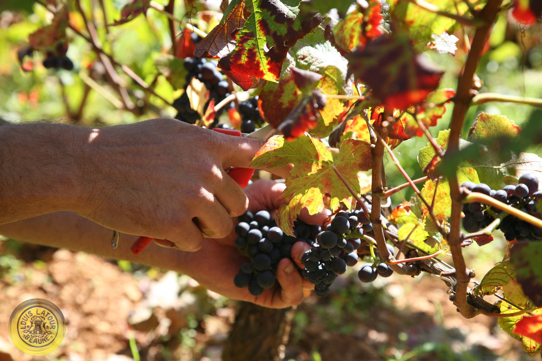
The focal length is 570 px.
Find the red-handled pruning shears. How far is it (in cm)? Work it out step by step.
Location: (232, 172)
Edge pixels: (134, 254), (271, 127)
Span in the image = √((271 - 134)² + (254 - 127)²) = 187 px
Actual span ≈ 18.7 cm
Depth = focal length × actual span / span in the image = 570 × 18.7 / 187 = 57.0 cm
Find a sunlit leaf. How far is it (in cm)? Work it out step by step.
Location: (314, 174)
Edge pixels: (252, 166), (370, 164)
Span in the image = √((370 - 252)² + (166 - 164)²) = 118 px
Actual span ≈ 9.9 cm
Depth = focal length × actual span / span in the image = 570 × 9.9 / 118 = 47.8 cm
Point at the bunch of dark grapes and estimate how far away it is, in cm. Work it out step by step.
Location: (266, 248)
Edge pixels: (238, 286), (298, 220)
Span in the image = √((298 - 238)² + (286 - 220)²) = 89 px
Actual span ≈ 9.3 cm
Depth = focal length × actual span / span in the image = 570 × 9.3 / 89 = 59.6 cm
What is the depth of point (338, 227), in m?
0.493
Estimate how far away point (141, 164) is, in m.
0.525
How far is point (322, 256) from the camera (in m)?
0.509
